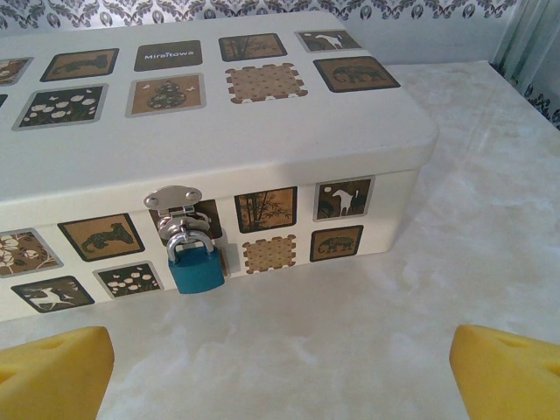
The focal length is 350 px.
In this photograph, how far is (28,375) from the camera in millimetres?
66

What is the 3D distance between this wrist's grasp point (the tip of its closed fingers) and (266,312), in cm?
9.3

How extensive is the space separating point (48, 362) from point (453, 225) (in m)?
0.23

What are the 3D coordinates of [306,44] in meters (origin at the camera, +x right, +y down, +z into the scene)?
(0.017, -0.107, 0.217)

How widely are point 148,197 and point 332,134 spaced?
0.08 meters

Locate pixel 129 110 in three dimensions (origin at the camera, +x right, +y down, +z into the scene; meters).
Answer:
(-0.073, -0.050, 0.165)

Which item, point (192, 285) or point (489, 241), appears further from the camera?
point (489, 241)

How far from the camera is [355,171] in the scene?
0.498 ft

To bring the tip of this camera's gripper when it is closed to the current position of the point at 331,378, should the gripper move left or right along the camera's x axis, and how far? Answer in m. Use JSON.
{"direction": "right", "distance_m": 0.023}

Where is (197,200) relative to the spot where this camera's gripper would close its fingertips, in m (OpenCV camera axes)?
(-0.035, -0.041, 0.052)

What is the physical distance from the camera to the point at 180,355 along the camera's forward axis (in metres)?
0.17

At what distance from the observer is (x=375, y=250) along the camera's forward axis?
8.25 inches

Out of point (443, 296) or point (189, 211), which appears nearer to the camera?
point (189, 211)

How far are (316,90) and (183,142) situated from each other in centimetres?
7.4

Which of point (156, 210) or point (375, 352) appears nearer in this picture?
point (156, 210)

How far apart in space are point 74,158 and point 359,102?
131 mm

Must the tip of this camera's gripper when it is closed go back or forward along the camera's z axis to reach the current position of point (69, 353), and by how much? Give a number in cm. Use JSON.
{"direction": "back", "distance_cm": 1.7}

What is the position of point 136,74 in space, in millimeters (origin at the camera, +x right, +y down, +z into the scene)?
(-81, -78, 191)

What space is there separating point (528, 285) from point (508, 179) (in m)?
0.10

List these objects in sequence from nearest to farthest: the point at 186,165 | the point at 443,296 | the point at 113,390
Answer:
the point at 186,165
the point at 113,390
the point at 443,296

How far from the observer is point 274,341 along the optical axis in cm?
17.4

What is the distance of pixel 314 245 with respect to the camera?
0.19m

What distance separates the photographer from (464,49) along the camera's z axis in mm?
422

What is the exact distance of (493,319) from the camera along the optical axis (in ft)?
0.59

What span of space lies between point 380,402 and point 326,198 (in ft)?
0.31

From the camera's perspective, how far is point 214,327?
179 mm

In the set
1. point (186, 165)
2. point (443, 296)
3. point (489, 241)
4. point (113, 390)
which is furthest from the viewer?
point (489, 241)
